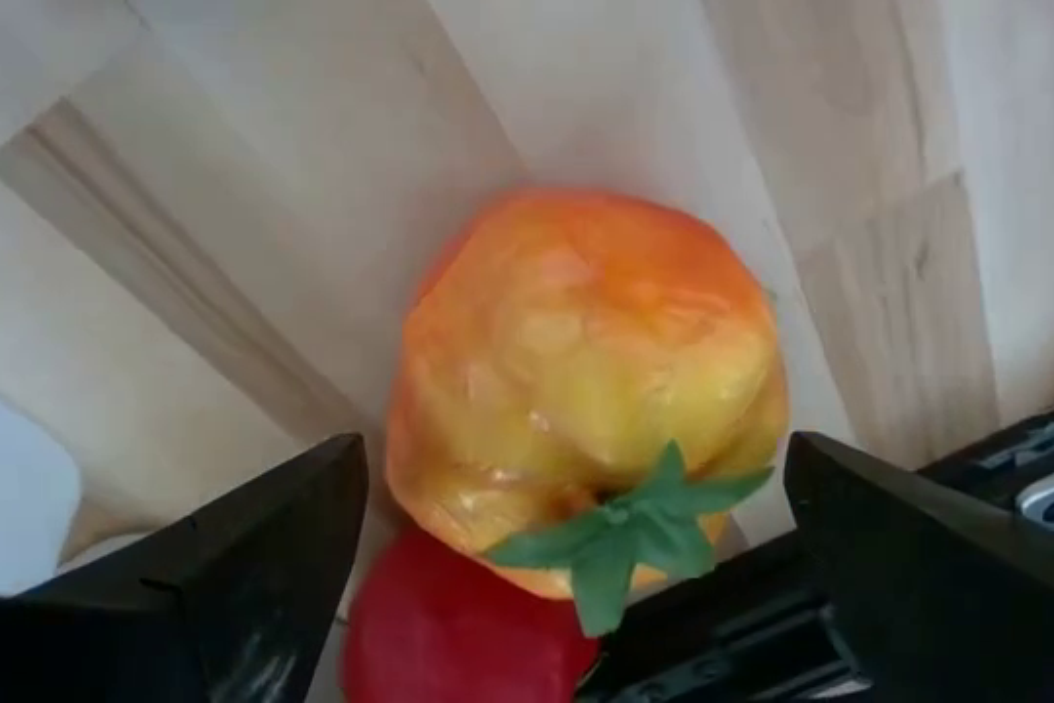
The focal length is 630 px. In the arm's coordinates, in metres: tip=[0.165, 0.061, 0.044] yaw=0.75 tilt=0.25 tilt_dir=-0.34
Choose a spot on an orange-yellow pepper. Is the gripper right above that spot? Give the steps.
Orange-yellow pepper: at (592, 399)
Going straight down, the gripper lands at: (577, 449)
Error right in the picture ≈ 0.002 m
Error up in the picture ≈ 0.010 m
Picture right, in the arm's axes = (cos(yaw), sin(yaw)) = (cos(0.75), sin(0.75)) = (0.732, 0.682)
Picture up, in the arm's axes = (-sin(yaw), cos(yaw)) = (-0.682, 0.732)
Move = error right × picture right + error up × picture up = 0.002 × (0.732, 0.682) + 0.010 × (-0.682, 0.732) = (-0.005, 0.009) m
Goal = tip + move = (0.165, 0.061) + (-0.005, 0.009) = (0.160, 0.070) m
Length of the move = √((-0.005)² + 0.009²) = 0.010 m
Lined up (within 0.02 m)? 0.010 < 0.02, so yes
